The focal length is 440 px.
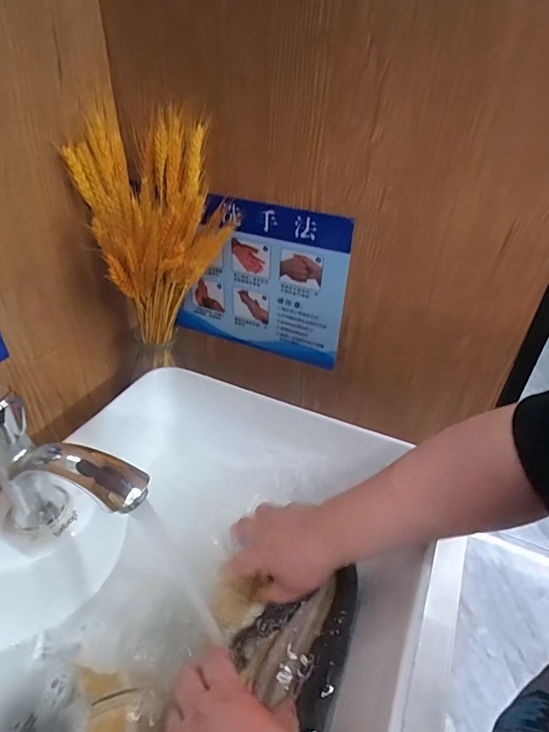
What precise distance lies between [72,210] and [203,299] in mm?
189

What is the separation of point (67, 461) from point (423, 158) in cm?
40.7

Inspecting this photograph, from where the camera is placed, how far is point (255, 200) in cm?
49.1

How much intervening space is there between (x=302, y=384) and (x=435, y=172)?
0.307m

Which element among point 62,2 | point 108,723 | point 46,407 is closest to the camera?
point 108,723

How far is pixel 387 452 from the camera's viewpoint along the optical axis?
478mm

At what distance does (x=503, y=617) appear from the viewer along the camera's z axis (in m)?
1.278

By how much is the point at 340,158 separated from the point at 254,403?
286mm

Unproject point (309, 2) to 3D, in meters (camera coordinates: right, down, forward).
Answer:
(0.030, -0.315, 0.378)

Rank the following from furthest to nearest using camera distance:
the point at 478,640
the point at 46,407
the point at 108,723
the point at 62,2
1. the point at 478,640
2. the point at 46,407
3. the point at 62,2
4. the point at 108,723

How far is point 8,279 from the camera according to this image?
44.9 cm

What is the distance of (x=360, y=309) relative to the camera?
50.7 centimetres

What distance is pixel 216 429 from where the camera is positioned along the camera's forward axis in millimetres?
549

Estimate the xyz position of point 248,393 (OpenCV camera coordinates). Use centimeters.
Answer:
(-3.2, 3.4, 53.8)

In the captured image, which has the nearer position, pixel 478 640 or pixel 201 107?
pixel 201 107

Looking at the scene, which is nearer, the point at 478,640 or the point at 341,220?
the point at 341,220

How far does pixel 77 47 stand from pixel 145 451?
1.433 ft

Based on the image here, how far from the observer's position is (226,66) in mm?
426

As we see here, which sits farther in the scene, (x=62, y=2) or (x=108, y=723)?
(x=62, y=2)

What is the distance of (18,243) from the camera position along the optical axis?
44.7 centimetres

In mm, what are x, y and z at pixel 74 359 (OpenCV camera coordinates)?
(-257, -8, 561)

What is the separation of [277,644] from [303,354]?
0.326 meters

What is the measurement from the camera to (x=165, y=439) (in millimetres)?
542
